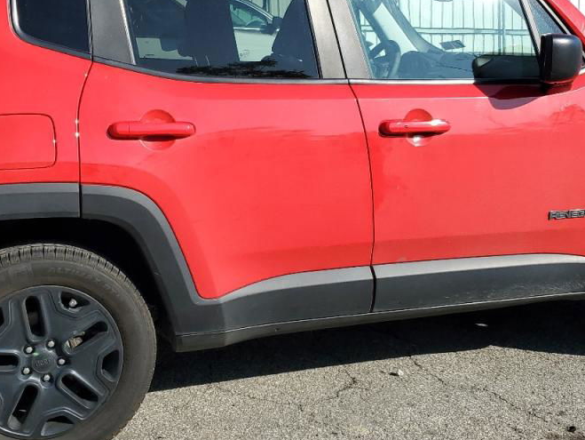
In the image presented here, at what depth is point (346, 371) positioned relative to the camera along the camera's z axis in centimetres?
408

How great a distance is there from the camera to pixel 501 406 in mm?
3729

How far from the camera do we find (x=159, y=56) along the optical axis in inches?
126

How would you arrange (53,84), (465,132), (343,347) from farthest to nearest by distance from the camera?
(343,347) > (465,132) > (53,84)

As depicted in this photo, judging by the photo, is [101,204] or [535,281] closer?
[101,204]

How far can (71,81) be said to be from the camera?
3.03 metres

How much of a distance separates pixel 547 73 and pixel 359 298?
3.74 ft

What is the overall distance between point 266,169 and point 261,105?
0.75 feet

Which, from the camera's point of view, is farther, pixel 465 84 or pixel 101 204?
pixel 465 84

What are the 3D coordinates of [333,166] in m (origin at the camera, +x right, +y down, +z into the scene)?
(0.15, -0.19, 3.36)

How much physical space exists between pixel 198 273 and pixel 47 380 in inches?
24.5

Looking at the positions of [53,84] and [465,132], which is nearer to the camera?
[53,84]

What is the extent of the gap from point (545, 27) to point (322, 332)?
1.77 meters

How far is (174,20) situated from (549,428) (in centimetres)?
205

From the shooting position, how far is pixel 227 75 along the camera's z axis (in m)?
3.28

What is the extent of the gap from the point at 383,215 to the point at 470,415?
2.85 feet

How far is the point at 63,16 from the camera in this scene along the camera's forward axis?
311 cm

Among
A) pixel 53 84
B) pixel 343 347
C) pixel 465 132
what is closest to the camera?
pixel 53 84

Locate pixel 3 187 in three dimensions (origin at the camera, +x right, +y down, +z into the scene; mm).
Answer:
(-919, -105, 2929)

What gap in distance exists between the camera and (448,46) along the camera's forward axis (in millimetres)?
3721

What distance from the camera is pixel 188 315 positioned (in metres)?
3.27

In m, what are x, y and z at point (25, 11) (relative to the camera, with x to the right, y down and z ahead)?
(-0.89, -0.70, 3.07)

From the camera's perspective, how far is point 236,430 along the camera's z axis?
11.5 ft
